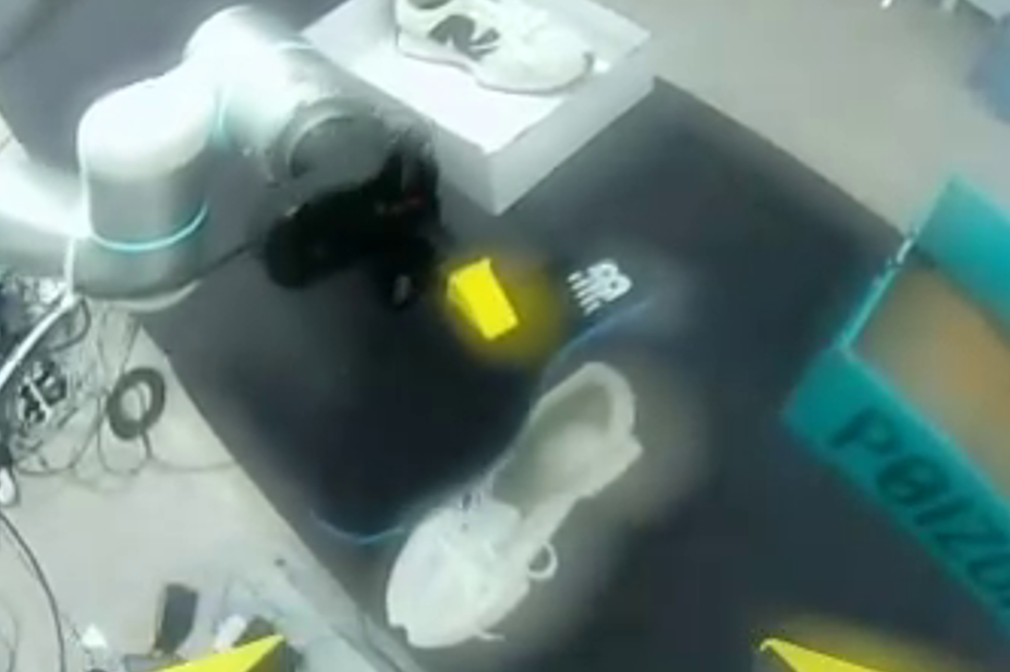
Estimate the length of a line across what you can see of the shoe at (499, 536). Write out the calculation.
Actual span ≈ 27.6 cm
Opposite edges: (403, 633), (635, 401)
Span in the image = √((635 − 403)² + (633 − 401)²) = 328 px
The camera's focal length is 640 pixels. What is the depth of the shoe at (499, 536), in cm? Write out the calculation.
Distance from the camera = focal length × actual span / span in the image = 640 × 27.6 / 328 = 53.9 cm
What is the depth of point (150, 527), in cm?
137.7
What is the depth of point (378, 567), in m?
0.579
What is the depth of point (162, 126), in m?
0.335
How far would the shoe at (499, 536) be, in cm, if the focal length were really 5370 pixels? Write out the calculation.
Distance from the camera = focal length × actual span / span in the image = 5370 × 27.6 / 328 = 451.9 cm
